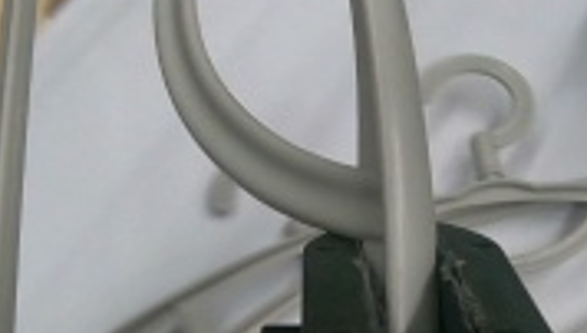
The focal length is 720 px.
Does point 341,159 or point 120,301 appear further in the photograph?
point 341,159

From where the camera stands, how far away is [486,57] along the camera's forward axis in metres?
0.42

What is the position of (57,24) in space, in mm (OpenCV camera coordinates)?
(-151, -90, 482)

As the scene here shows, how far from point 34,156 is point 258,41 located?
5.95 inches

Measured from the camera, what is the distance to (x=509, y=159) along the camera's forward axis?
39.4cm

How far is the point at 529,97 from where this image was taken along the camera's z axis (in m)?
0.40

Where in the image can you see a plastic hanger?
(384,93)

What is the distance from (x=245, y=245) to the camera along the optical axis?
0.37 meters

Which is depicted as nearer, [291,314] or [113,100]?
[291,314]

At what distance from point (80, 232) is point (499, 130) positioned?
233mm

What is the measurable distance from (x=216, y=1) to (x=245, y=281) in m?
0.21

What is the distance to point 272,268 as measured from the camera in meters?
0.36

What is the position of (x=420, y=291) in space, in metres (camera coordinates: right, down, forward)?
(0.015, 0.015, 0.084)

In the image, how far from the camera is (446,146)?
40.2cm

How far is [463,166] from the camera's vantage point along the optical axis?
39.3 cm

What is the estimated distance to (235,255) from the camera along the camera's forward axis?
1.219ft

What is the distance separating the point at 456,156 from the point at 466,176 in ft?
0.05
